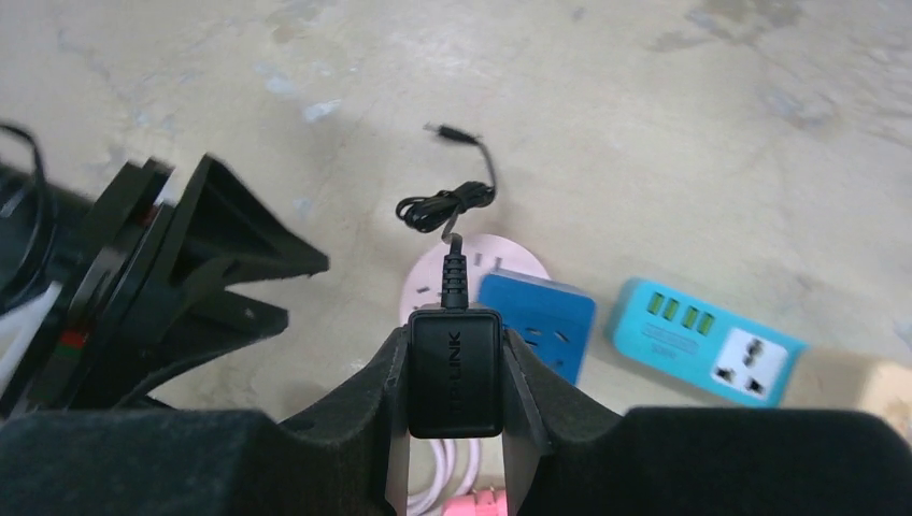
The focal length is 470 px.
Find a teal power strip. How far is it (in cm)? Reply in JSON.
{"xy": [692, 339], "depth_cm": 27.6}
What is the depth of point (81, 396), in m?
0.171
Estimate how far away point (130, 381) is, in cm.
18.9
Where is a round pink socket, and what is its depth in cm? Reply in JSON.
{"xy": [492, 253], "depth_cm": 29.5}
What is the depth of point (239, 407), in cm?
34.8
